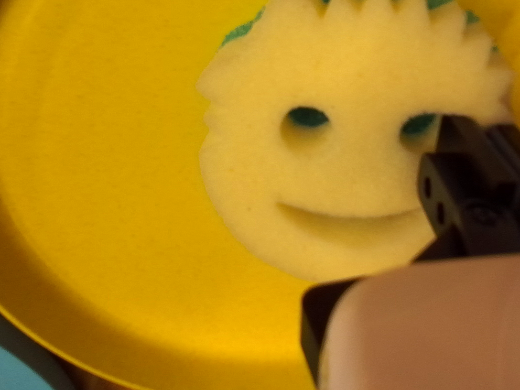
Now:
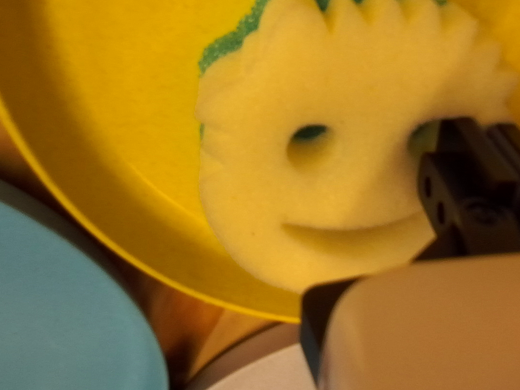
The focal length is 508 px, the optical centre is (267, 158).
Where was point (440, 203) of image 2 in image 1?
on the gripper
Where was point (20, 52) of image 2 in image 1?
out of view
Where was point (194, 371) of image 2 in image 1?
out of view
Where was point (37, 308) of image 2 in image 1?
out of view
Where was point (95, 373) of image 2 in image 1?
out of view
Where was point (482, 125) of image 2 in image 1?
on the gripper
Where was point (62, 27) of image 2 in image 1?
out of view
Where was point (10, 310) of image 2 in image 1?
out of view
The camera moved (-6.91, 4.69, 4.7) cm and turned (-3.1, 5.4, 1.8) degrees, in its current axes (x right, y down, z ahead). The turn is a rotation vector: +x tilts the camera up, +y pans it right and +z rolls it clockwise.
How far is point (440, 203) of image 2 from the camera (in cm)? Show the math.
Same point in image 1: it moves with the camera, so can't triangulate
Depth: about 13.3 cm
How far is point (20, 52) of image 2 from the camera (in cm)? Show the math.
Same point in image 1: out of view, so can't triangulate
Depth: about 14.2 cm
